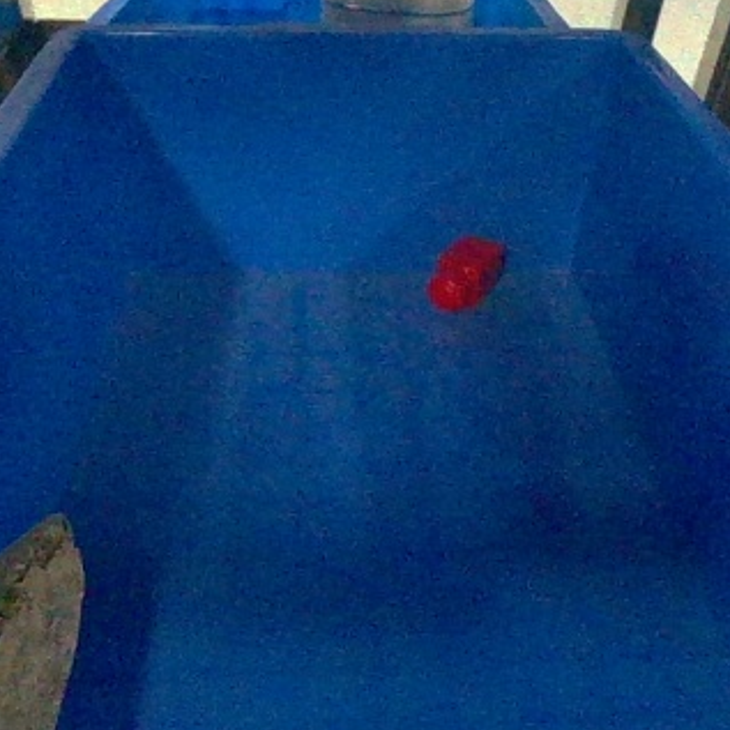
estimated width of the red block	43 mm
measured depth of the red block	617 mm
